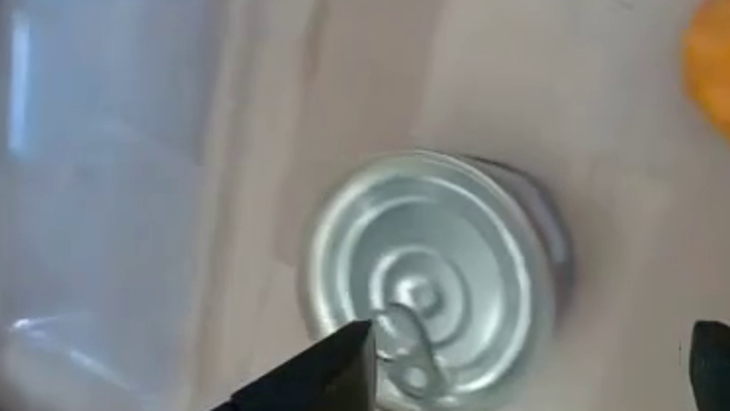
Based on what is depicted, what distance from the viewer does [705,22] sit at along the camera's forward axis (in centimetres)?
14.2

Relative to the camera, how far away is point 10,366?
1.139ft

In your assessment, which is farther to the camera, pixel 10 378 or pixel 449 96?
pixel 10 378

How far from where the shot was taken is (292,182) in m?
0.250

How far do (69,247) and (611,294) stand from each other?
24.6 cm

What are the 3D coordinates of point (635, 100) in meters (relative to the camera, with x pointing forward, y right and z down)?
(0.184, 0.082, -0.032)

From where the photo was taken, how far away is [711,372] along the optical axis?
8.9cm

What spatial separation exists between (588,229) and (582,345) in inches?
1.53

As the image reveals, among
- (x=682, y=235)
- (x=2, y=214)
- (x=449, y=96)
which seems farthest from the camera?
(x=2, y=214)

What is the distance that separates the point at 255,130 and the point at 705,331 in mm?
194

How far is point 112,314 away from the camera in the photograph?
30.8 centimetres

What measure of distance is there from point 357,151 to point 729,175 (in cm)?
12.5

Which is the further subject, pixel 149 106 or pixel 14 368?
pixel 14 368

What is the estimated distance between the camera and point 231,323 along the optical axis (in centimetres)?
27.3

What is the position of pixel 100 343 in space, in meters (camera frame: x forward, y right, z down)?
(0.314, -0.121, 0.065)

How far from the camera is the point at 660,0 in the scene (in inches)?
7.00

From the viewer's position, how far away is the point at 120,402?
12.30 inches
